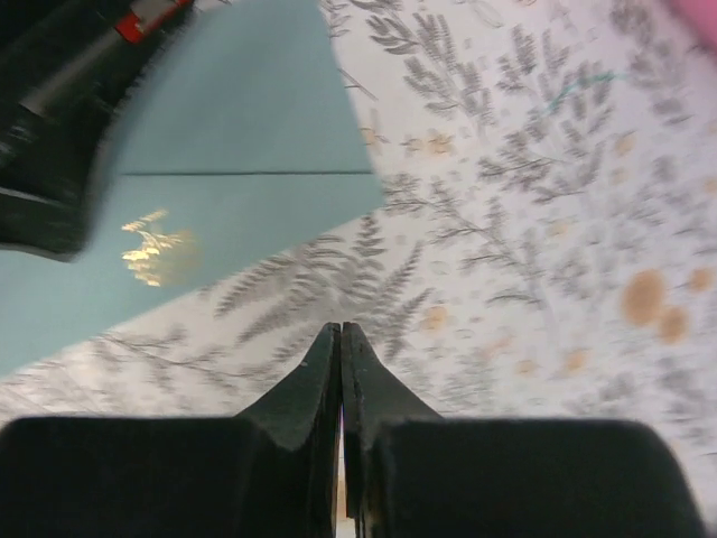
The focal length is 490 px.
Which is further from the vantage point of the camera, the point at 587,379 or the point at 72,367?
the point at 587,379

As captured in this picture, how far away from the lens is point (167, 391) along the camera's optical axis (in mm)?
233

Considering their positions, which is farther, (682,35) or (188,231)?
(682,35)

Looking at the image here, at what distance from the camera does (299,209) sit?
0.24m

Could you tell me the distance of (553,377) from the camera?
0.32 metres

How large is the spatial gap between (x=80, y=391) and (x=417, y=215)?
18.7 centimetres

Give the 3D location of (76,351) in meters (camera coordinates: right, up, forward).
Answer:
(-0.128, -0.038, 0.215)

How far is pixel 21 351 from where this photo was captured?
0.677 feet

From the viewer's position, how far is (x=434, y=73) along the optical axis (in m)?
0.25

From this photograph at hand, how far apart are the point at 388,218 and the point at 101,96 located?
14.8cm

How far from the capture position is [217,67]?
213 millimetres

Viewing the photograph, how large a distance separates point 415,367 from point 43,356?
18.9 cm

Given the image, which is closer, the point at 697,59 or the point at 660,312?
the point at 697,59

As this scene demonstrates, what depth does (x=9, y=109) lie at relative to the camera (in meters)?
0.11

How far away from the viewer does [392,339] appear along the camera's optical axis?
27.3 cm

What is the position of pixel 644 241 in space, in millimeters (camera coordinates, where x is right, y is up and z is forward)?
(191, 18, 327)

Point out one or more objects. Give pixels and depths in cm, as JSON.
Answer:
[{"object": "envelope", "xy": [234, 191], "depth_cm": 22.6}]

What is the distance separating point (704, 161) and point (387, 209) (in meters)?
0.23
